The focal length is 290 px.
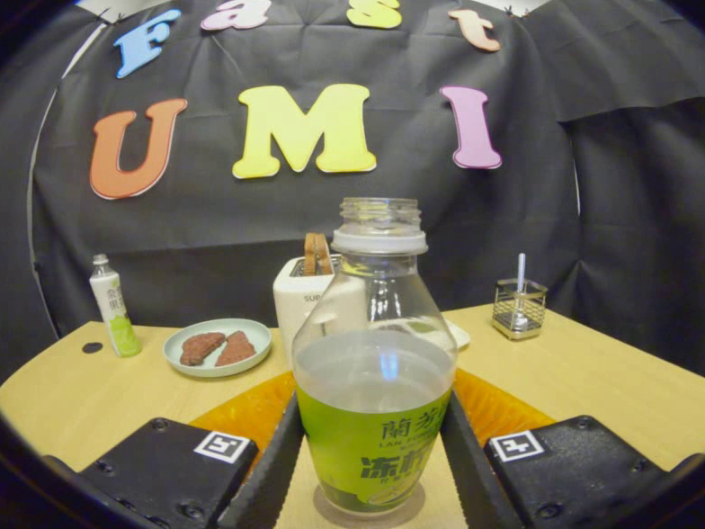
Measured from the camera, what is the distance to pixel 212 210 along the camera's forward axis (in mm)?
580

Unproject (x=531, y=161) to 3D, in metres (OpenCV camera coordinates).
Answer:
(0.548, -0.363, 0.713)

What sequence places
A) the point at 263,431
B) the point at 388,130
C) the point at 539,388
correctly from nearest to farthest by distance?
the point at 263,431 → the point at 539,388 → the point at 388,130

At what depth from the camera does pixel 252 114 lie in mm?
578

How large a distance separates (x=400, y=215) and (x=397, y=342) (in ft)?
0.153

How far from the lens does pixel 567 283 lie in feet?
2.630

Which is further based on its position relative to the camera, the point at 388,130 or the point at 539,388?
the point at 388,130

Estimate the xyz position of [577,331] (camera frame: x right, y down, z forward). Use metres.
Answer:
(0.446, 0.162, 0.435)

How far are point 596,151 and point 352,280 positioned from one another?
105.4 centimetres

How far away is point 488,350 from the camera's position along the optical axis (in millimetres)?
432

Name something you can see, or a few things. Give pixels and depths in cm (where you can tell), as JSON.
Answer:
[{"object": "white toaster", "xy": [305, 298], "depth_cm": 33.9}, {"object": "wooden table", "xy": [80, 401]}, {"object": "clear bottle", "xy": [372, 374]}, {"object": "small white-and-green bottle", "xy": [111, 307]}, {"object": "orange round coaster", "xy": [242, 415], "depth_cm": 9.3}, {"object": "wire holder", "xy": [519, 307]}]

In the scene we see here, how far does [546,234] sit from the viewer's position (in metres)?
0.751

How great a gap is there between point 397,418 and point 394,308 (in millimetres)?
44

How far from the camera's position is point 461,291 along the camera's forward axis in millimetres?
722

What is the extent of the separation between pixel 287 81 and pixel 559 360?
35.53 inches

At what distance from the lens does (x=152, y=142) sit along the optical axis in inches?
20.60

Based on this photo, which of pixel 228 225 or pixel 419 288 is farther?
pixel 228 225

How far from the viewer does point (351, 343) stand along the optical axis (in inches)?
3.53
